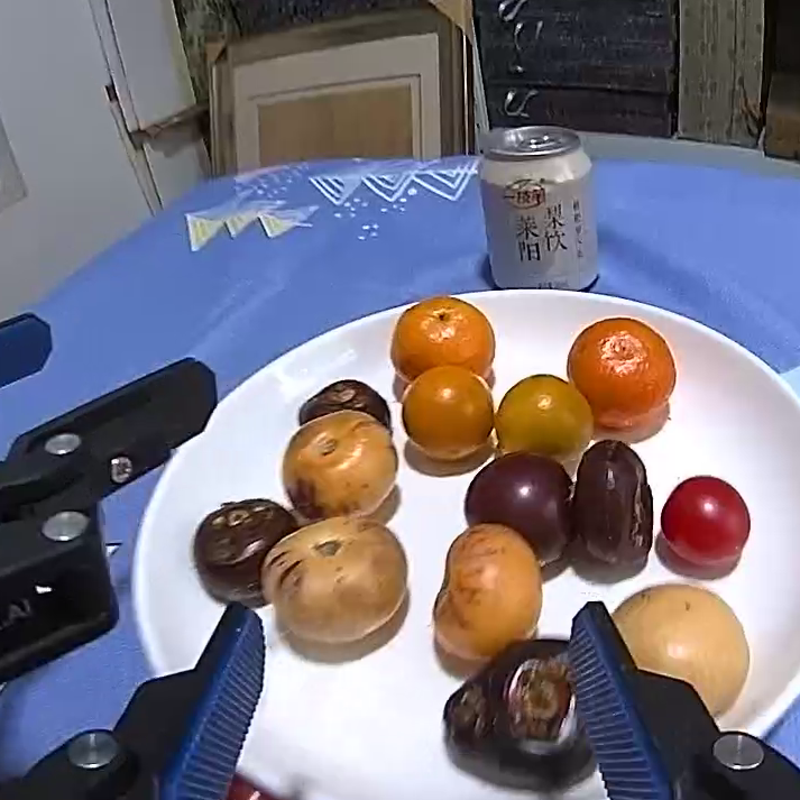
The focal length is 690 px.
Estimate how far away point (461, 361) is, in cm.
29.8
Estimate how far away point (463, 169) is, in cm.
54.6
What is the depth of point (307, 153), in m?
1.395
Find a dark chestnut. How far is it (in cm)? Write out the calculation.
Pixel: (231, 545)
Edges: (216, 595), (258, 500)
Size in pixels = sqrt((258 - 216)^2 + (595 - 500)^2) = 104 px
Actual size: about 3.9 cm
Distance = focal length * actual size / size in pixels = 690 * 3.9 / 104 = 25.9 cm
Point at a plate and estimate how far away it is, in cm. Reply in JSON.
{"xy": [343, 737], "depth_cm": 20.1}
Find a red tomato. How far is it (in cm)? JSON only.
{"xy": [705, 525], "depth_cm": 21.6}
